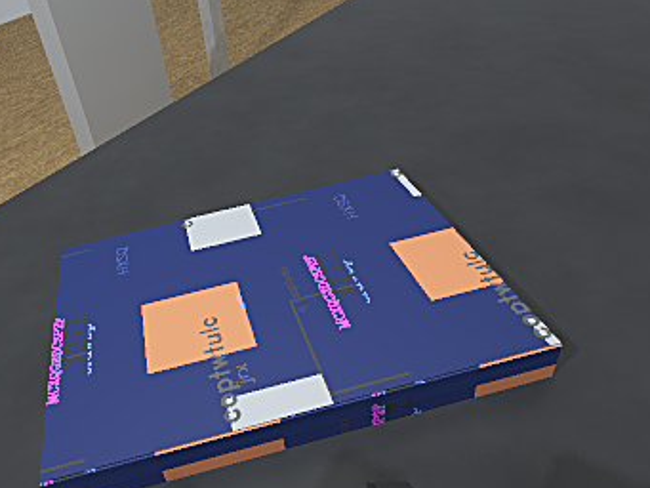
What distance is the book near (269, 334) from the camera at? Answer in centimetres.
Somewhere near 27.8 centimetres.
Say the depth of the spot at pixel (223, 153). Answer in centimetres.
It's roughly 46.9 centimetres from the lens.
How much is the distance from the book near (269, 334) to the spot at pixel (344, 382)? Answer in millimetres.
46 millimetres
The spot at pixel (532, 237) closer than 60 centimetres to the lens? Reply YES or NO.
YES
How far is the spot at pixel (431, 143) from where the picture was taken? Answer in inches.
Close to 18.2 inches.
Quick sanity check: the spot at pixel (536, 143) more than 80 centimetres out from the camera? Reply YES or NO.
NO
